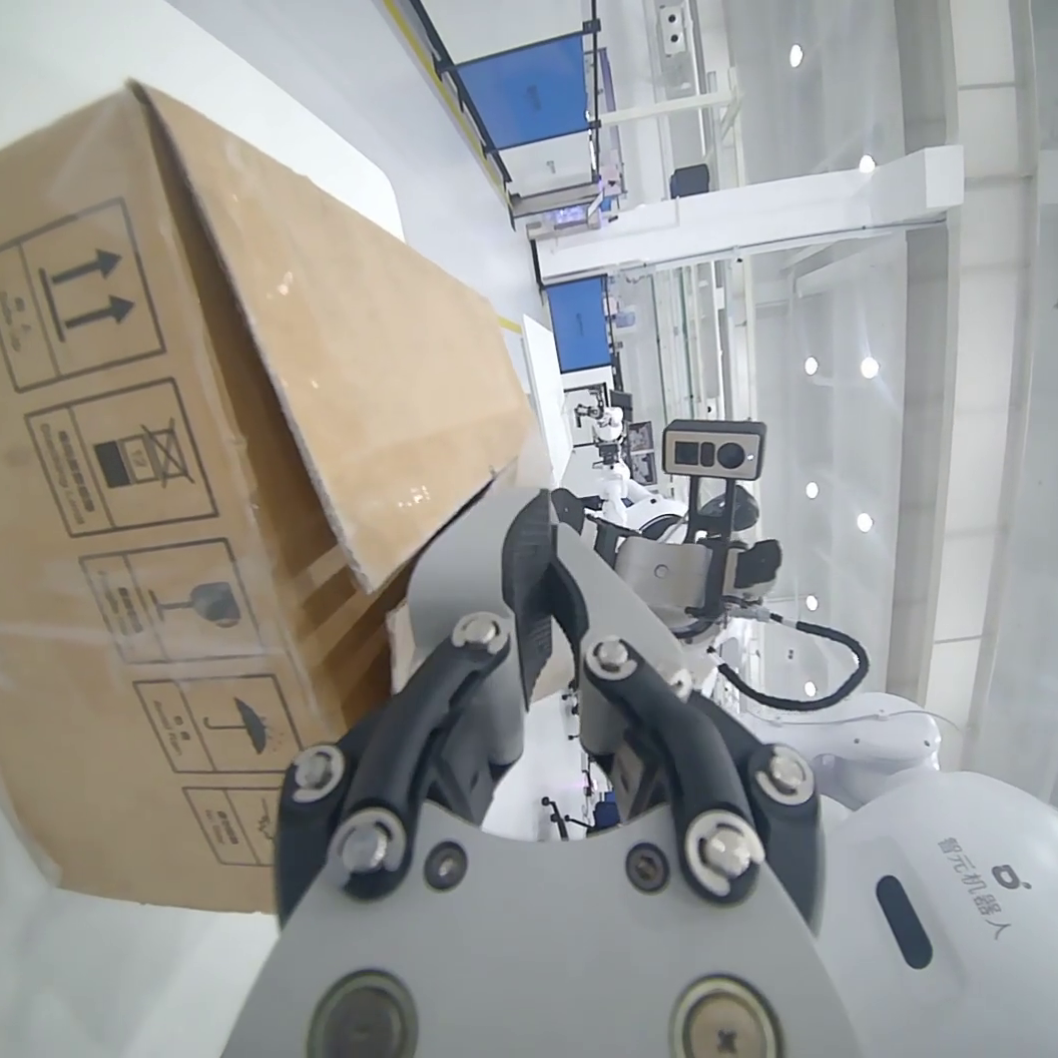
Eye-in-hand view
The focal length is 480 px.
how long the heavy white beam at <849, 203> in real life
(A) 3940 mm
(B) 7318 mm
(A)
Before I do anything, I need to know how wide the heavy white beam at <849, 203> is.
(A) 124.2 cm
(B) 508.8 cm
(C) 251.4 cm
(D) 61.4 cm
(D)
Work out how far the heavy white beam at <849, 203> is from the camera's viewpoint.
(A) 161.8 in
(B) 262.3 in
(A)
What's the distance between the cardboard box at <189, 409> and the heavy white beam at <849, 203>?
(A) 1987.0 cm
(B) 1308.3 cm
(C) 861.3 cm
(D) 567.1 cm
(D)
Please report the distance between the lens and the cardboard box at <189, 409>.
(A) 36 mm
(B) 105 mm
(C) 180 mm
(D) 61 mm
(B)
